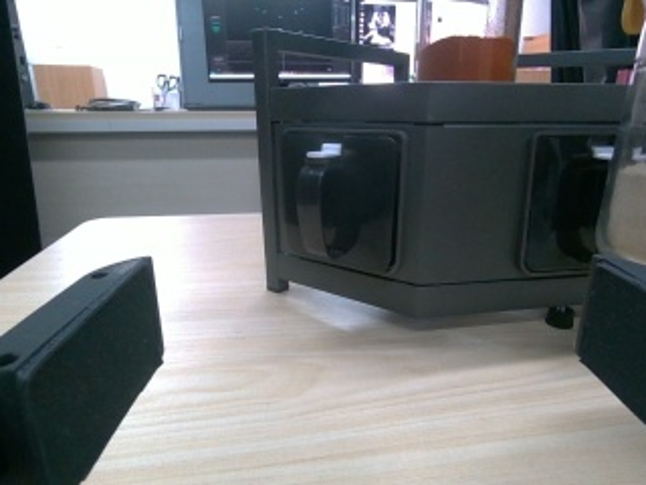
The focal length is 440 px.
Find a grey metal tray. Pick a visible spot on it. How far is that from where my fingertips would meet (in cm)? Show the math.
Where the fingertips would meet: pixel (365, 268), depth ≈ 11.2 cm
Grey metal tray: pixel (463, 182), depth ≈ 20.5 cm
Ahead = object depth − fingertip depth = 20.5 − 11.2 = 9.3 cm
Right of the fingertips ≈ 5.5 cm
Down from the fingertips ≈ -3.4 cm
Straight-line distance = √(ahead² + right² + down²) = √(9.3² + 5.5² + (-3.4)²) = 11.3 cm
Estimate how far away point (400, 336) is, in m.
0.226
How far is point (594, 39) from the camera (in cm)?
138.2
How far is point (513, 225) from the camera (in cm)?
21.8
